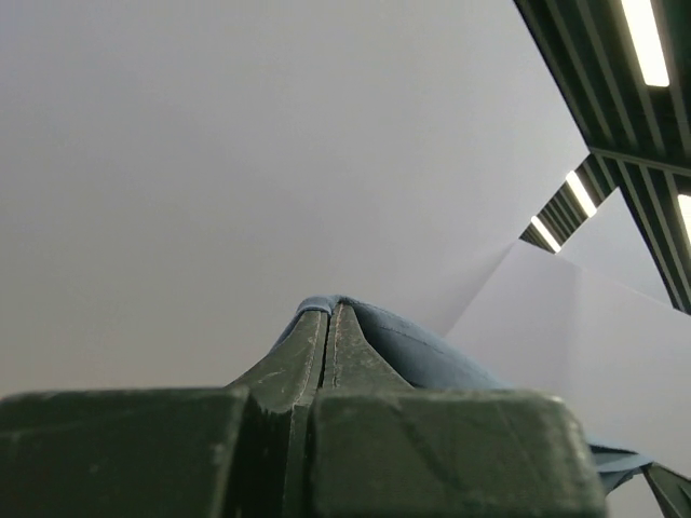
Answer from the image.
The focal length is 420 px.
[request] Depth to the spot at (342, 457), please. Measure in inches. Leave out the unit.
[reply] 1.2
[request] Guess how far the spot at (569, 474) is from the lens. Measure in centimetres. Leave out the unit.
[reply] 3.0
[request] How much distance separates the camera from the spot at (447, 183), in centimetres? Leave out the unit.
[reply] 86.8
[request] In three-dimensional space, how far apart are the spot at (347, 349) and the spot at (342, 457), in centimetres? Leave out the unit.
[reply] 6.7
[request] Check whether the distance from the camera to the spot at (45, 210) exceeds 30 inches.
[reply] no
